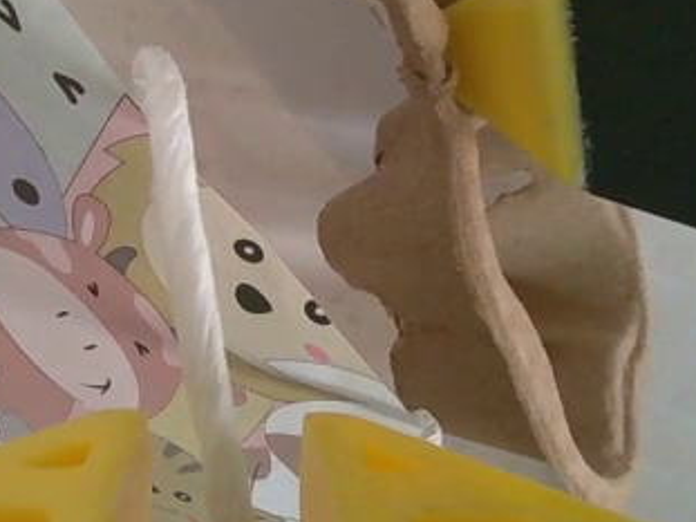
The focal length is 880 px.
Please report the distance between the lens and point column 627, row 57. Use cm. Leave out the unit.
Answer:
13
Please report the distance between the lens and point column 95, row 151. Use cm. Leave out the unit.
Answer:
15
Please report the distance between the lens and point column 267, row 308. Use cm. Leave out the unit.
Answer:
16
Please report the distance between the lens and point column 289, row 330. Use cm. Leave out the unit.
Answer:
17
